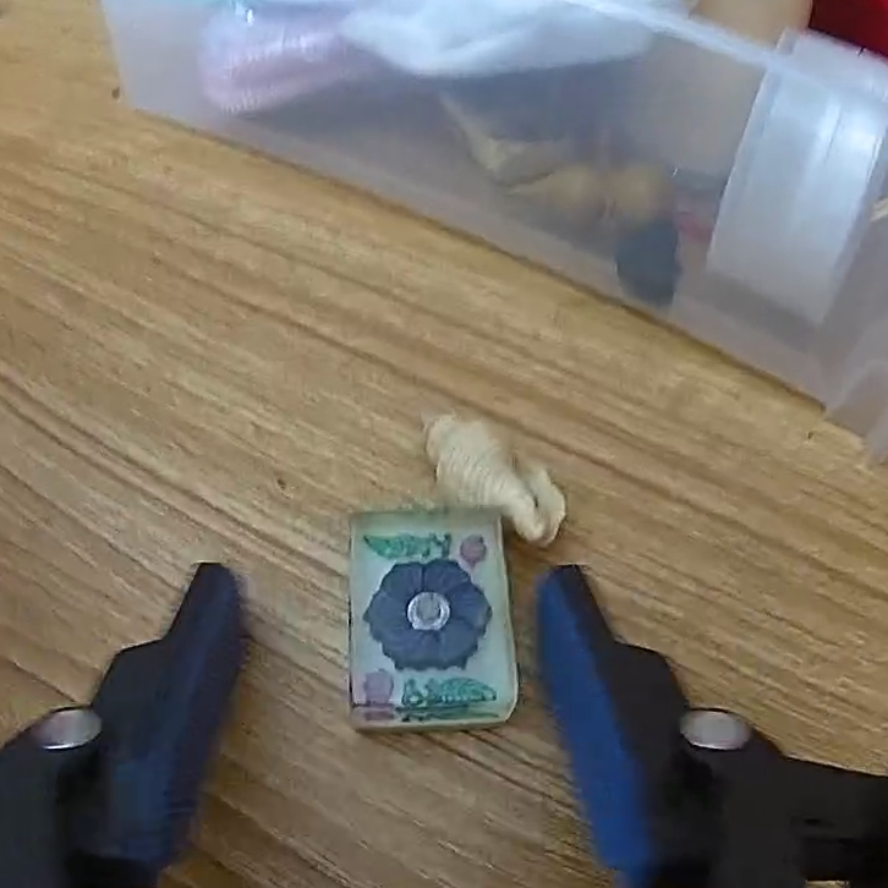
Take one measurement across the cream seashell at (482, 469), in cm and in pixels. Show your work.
Actual span ≈ 2.9 cm
Edge pixels: (423, 441), (566, 510)
Span in pixels = √((566 - 423)² + (510 - 441)²) = 159 px
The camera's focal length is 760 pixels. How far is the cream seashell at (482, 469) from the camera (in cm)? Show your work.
Depth = focal length × actual span / span in pixels = 760 × 2.9 / 159 = 13.9 cm
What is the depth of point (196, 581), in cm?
11.1
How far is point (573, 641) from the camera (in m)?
0.099
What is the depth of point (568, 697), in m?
0.100
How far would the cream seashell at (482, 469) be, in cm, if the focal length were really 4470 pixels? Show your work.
Depth = focal length × actual span / span in pixels = 4470 × 2.9 / 159 = 81.5 cm
